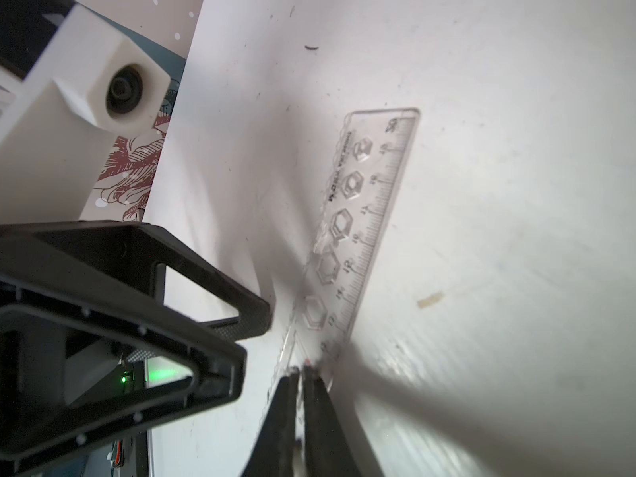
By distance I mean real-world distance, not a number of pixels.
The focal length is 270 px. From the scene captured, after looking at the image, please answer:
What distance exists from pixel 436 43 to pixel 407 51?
0.01m

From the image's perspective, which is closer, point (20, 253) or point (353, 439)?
point (20, 253)

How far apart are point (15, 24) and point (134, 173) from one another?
0.47 meters

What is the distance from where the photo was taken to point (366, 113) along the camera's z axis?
100mm

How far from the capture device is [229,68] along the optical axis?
0.21m

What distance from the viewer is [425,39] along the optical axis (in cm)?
8.6

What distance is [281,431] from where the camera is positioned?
0.07 m

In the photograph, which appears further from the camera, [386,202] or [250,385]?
[250,385]

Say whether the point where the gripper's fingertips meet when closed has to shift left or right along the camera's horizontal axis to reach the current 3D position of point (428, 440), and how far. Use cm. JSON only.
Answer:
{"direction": "right", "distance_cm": 3.7}

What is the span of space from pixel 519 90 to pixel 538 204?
0.084ft

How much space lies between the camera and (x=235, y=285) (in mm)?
113

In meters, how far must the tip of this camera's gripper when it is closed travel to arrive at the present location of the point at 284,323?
0.03

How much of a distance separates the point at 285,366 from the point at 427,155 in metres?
0.10

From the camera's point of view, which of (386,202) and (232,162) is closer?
(386,202)

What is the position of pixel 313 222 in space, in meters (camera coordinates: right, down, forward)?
(-0.002, -0.007, 0.116)

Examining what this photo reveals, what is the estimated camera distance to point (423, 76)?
0.09 metres

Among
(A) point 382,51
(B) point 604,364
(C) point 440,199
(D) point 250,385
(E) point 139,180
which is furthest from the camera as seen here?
(E) point 139,180

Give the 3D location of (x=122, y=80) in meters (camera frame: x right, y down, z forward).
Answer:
(-0.065, -0.049, 0.083)

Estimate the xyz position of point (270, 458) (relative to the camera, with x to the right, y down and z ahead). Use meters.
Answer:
(-0.011, 0.047, 0.061)

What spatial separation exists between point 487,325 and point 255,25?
0.22 metres

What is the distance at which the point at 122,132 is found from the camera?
8.9 centimetres

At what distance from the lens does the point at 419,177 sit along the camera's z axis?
82 mm

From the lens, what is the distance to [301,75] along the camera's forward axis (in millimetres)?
135

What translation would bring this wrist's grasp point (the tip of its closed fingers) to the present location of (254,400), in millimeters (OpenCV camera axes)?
(-25, 26, 36)

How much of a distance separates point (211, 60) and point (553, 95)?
0.943 feet

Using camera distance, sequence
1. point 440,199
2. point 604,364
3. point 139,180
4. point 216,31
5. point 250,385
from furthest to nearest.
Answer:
point 139,180 > point 216,31 > point 250,385 > point 440,199 > point 604,364

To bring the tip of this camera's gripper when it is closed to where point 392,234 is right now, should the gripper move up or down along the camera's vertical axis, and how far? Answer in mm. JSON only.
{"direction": "up", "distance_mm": 51}
